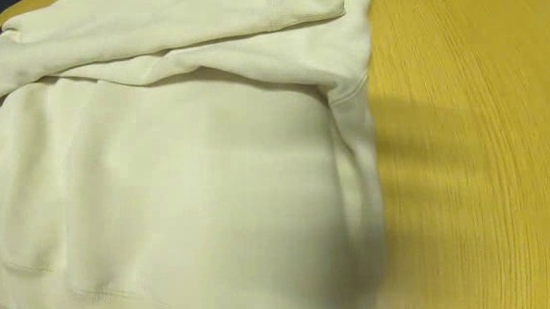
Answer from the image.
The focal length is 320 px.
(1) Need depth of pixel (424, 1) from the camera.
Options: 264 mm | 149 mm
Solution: 264 mm
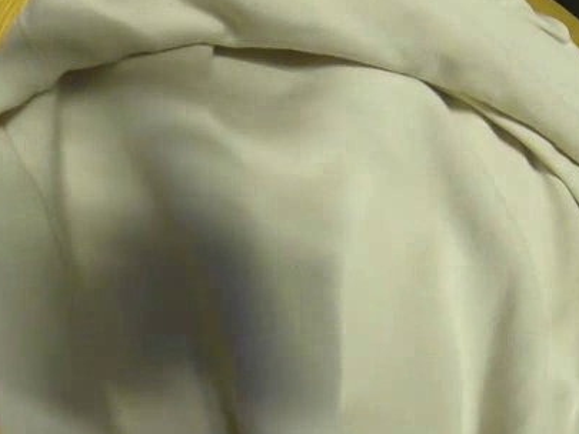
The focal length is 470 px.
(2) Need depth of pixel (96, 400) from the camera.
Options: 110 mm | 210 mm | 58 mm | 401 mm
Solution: 110 mm
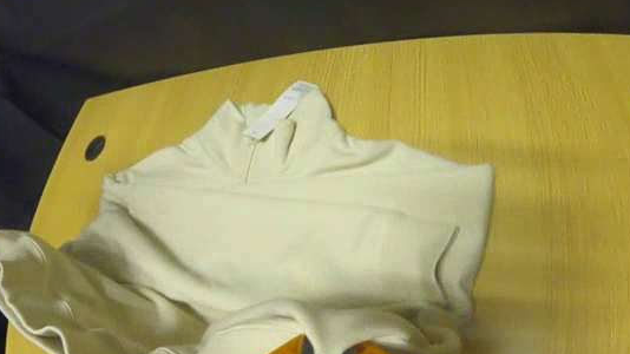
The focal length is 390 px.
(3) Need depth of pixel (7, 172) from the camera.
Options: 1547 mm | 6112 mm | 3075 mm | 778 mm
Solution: 778 mm
